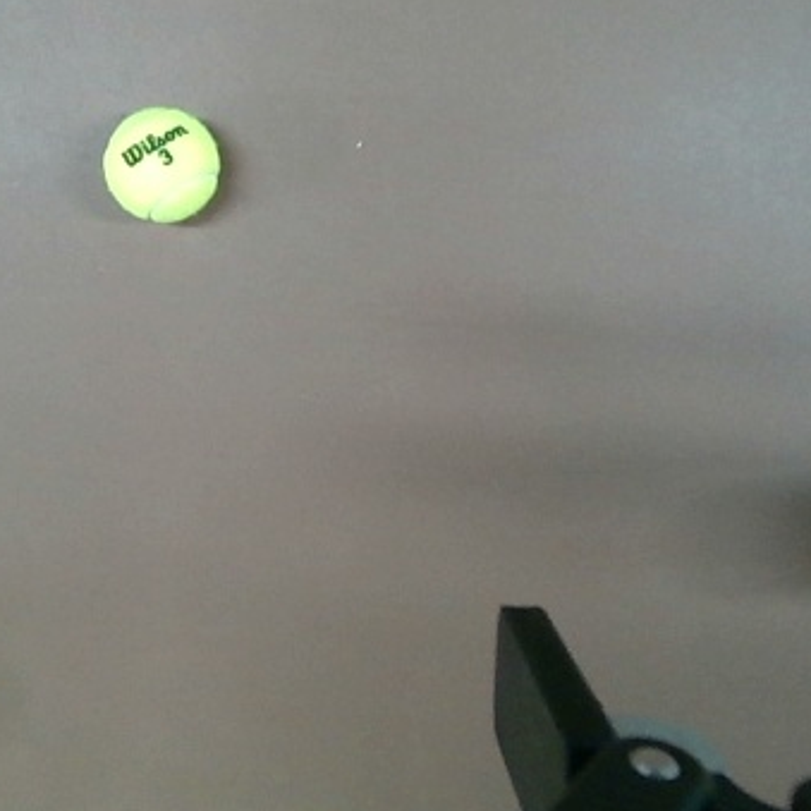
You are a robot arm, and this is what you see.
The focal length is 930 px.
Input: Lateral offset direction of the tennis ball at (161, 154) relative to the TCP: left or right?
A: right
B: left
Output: B
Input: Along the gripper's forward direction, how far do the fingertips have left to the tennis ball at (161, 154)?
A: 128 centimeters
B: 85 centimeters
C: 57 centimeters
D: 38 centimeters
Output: D
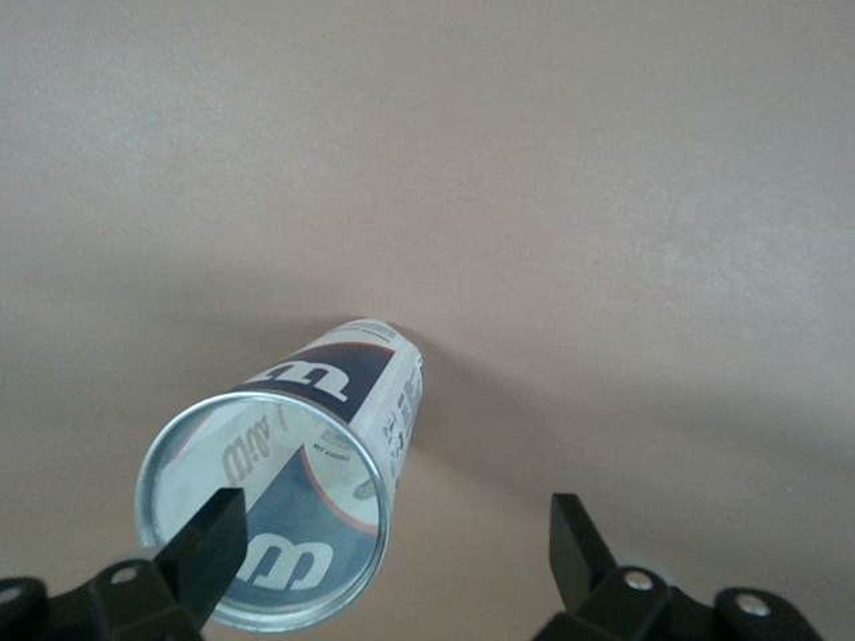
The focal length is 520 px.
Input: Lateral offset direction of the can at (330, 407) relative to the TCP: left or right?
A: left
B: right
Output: A
